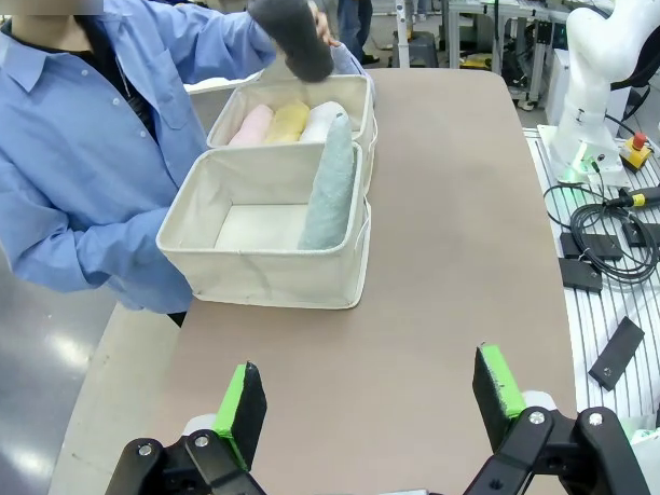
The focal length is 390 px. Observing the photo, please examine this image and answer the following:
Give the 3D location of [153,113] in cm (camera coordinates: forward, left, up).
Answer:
(57.2, 28.9, 22.1)

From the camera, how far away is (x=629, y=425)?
478 millimetres

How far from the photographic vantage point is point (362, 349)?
0.53 m

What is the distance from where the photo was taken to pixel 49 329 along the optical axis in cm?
169.3

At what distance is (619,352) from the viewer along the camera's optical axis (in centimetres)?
56.4

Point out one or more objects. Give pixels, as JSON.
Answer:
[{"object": "dark grey roll", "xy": [292, 31]}]

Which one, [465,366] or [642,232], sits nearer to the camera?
[465,366]

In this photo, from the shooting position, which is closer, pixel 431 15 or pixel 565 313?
pixel 565 313

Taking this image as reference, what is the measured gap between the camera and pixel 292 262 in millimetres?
487

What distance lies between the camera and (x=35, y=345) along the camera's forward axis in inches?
64.74

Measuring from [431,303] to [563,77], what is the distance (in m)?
1.93

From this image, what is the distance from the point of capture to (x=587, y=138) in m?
0.78

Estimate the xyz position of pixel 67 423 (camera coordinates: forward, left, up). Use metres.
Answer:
(1.358, 1.190, -0.792)

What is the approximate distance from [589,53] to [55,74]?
3.279 feet

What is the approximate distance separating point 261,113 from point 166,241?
38.4 centimetres

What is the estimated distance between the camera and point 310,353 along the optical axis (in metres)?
0.54

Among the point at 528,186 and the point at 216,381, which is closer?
the point at 216,381

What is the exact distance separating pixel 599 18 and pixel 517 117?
32.1 cm
